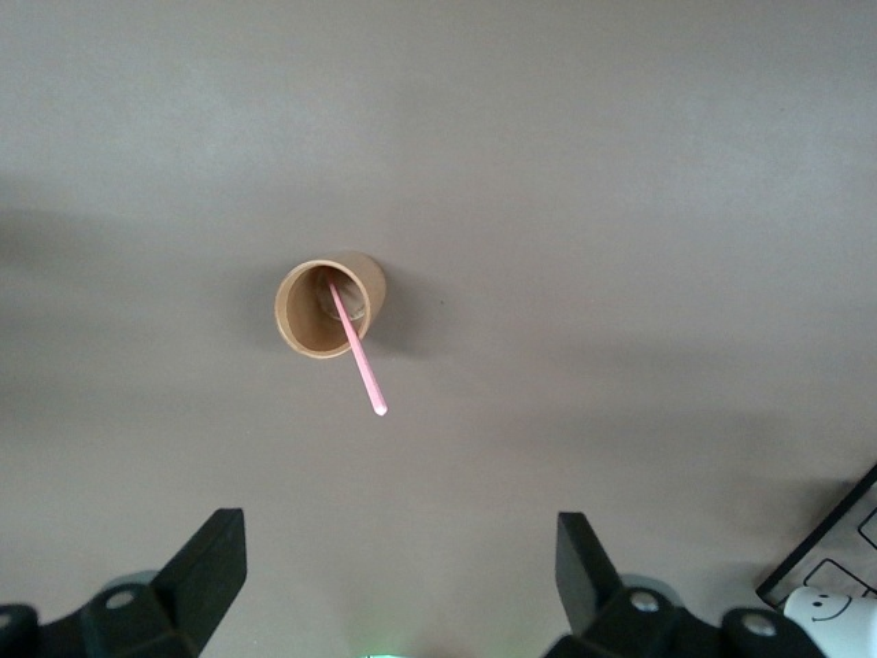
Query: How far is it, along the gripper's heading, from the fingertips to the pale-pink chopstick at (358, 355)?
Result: around 10.2 in
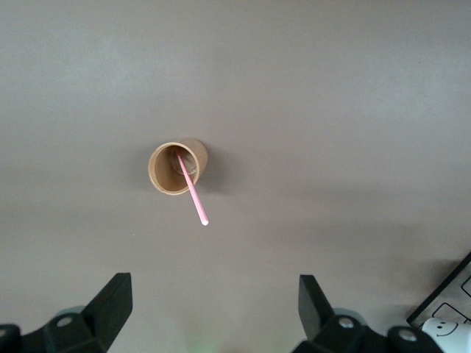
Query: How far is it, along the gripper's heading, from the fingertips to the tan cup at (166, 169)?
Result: around 13.6 in
